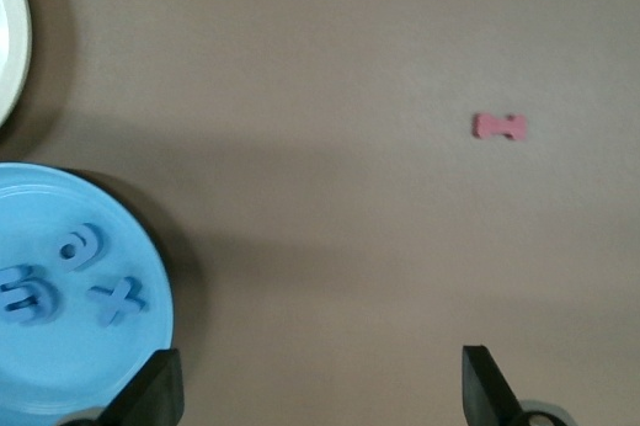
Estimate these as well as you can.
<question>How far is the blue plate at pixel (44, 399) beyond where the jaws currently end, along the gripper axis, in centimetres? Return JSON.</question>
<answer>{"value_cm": 14.3}</answer>
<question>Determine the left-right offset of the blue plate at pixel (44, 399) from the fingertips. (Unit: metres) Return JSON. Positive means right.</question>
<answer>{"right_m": -0.196}</answer>
